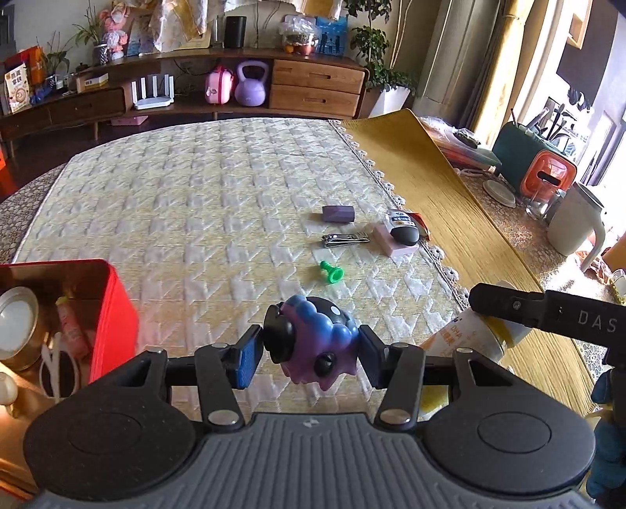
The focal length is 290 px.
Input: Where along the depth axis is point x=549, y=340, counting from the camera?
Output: 26.7 centimeters.
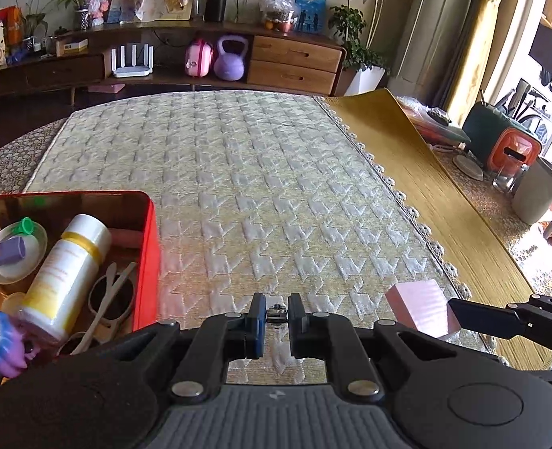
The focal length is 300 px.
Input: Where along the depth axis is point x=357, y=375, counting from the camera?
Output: 6.3 centimeters.
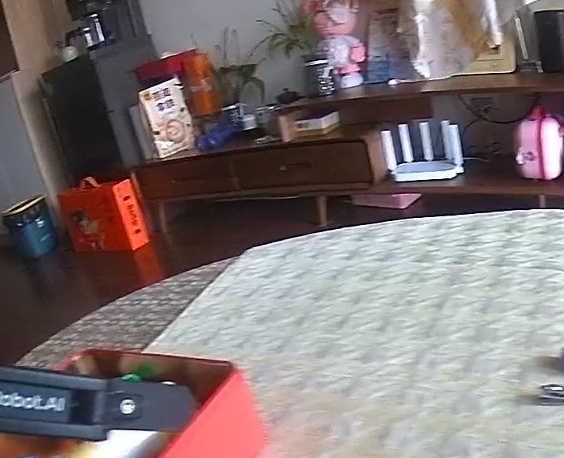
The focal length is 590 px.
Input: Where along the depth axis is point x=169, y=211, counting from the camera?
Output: 274.5 centimeters.
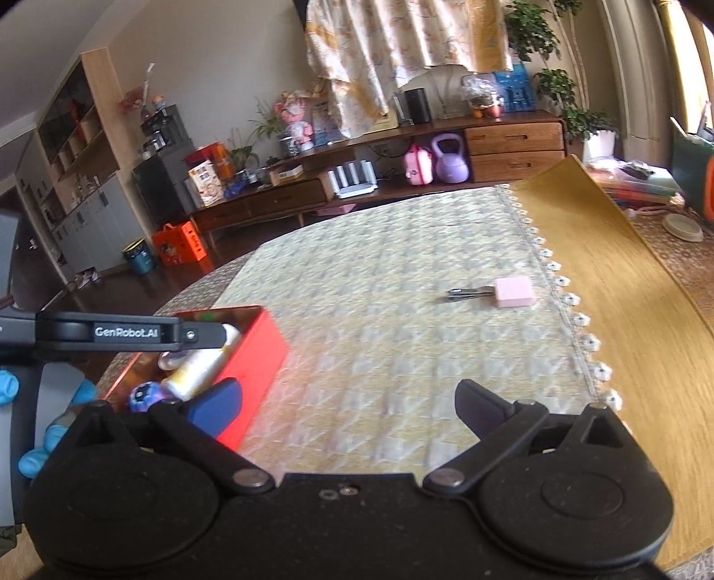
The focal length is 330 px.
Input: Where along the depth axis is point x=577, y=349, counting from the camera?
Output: 25.5 centimeters.
